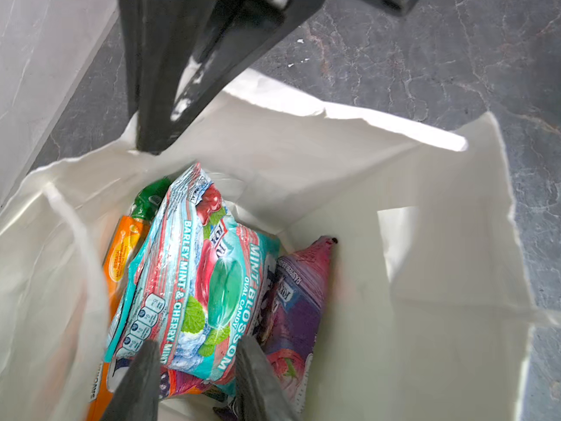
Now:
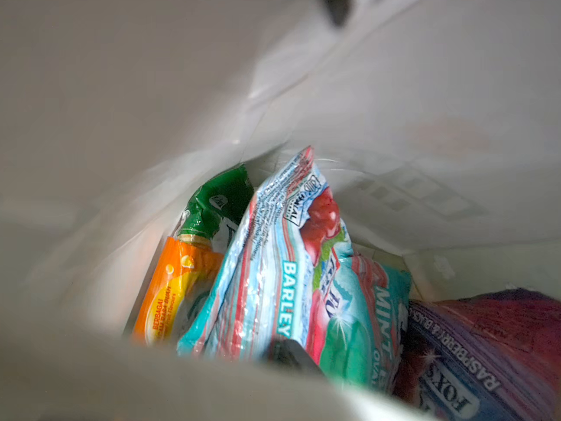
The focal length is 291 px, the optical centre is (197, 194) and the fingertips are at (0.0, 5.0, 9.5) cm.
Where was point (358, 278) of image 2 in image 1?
[239, 238]
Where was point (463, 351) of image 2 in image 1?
[292, 270]
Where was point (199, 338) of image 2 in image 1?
[140, 262]
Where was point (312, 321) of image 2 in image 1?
[204, 256]
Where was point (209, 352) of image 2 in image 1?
[145, 268]
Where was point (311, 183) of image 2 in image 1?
[201, 180]
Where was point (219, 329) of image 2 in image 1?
[151, 256]
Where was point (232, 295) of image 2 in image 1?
[157, 238]
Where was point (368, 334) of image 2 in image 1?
[242, 268]
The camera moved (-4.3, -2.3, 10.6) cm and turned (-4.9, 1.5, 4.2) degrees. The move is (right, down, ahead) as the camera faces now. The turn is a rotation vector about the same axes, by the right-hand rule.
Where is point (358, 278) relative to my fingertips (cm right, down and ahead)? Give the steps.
Match in image 1: (239, 238)
Lens distortion: small
Without the rotation = (239, 238) rotated by (4.9, -1.5, -4.2) degrees = (233, 210)
Disparity in x = 233 - 358 = -125 px
Pixels from centre = 233 - 197 = 36 px
Depth = (focal length × move right - pixels from centre × move ahead) / disparity = (291 × (-4.3) - 36 × 10.6) / (-125) = (-1251.3 - 381.6) / (-125) = -1632.9 / (-125) = 13.1 cm
Right of the camera ≈ 7.3 cm
Down from the camera ≈ 3.5 cm
Offset = (right, down, depth) - fingertips = (7.3, 3.5, 13.1) - (0.0, 5.0, 9.5) = (7.3, -1.5, 3.6) cm
Is that point where the fingertips would close? no
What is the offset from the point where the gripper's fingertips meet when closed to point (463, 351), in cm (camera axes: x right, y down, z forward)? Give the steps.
Match in image 1: (292, 270)
Lens distortion: small
Without the rotation = (292, 270) rotated by (4.9, -1.5, -4.2) degrees = (286, 237)
Disparity in x = 286 - 463 = -177 px
Pixels from centre = 286 - 197 = 89 px
Depth = (focal length × move right - pixels from centre × move ahead) / disparity = (291 × (-4.3) - 89 × 10.6) / (-177) = (-1251.3 - 943.4) / (-177) = -2194.7 / (-177) = 12.4 cm
Right of the camera ≈ 11.3 cm
Down from the camera ≈ 6.3 cm
Offset = (right, down, depth) - fingertips = (11.3, 6.3, 12.4) - (0.0, 5.0, 9.5) = (11.3, 1.3, 2.9) cm
Is that point where the fingertips would close? no
